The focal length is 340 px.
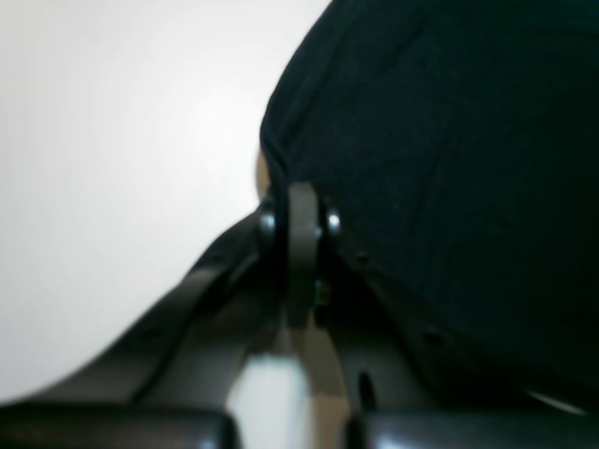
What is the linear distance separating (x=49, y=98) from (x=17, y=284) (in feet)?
0.286

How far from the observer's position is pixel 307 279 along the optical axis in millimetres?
98

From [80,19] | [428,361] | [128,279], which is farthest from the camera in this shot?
[80,19]

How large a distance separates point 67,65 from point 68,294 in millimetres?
113

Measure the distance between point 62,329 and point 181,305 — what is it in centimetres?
7.7

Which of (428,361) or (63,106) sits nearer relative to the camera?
(428,361)

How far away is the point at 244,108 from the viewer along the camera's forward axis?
0.148 metres

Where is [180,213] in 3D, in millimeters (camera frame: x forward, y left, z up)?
(130, 47, 4)

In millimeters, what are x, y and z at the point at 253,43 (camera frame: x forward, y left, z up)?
(161, 22, 86)

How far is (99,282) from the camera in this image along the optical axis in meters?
0.120

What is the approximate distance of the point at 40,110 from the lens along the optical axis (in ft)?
0.488

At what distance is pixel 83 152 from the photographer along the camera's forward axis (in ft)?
0.460

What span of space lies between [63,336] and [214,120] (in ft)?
0.327

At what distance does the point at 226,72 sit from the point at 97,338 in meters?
0.122

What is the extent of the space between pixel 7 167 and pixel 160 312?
0.421ft

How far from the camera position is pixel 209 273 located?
0.078 meters

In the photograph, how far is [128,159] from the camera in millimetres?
139

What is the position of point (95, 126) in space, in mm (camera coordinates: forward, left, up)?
(145, 89, 43)

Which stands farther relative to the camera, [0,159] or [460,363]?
[0,159]

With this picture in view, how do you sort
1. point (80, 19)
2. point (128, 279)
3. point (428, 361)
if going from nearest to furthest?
point (428, 361) → point (128, 279) → point (80, 19)

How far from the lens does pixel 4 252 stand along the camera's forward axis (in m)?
0.123

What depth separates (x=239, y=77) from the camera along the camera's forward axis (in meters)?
0.154

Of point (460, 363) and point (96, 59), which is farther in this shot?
point (96, 59)
